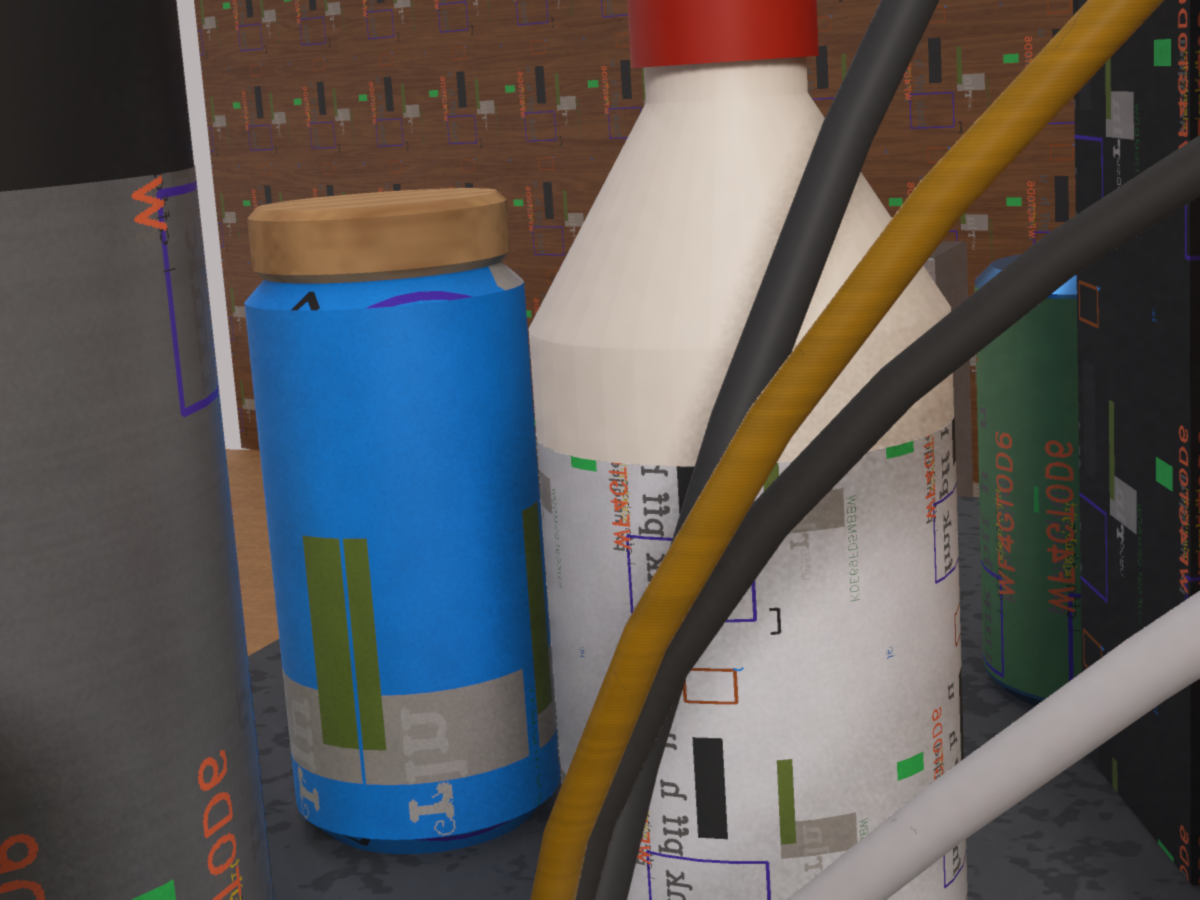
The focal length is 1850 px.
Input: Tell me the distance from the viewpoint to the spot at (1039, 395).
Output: About 444 mm.
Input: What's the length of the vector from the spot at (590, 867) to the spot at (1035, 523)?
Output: About 259 mm.
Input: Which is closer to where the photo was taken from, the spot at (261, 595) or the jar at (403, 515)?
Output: The jar at (403, 515).
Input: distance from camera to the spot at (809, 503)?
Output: About 210 mm.
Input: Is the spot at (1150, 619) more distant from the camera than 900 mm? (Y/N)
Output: N.
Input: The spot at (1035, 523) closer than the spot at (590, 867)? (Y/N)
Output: N.
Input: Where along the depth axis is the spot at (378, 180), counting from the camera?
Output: About 5072 mm.
